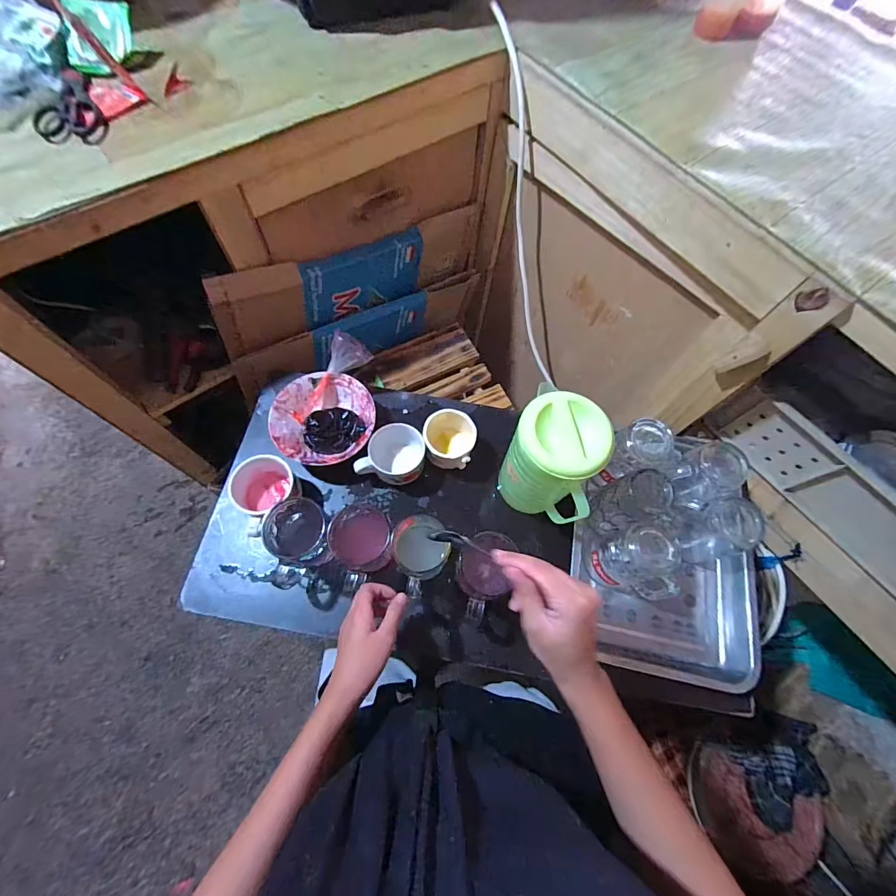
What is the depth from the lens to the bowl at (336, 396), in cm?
64.2
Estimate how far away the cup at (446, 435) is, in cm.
64.2
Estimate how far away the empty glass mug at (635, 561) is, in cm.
55.9
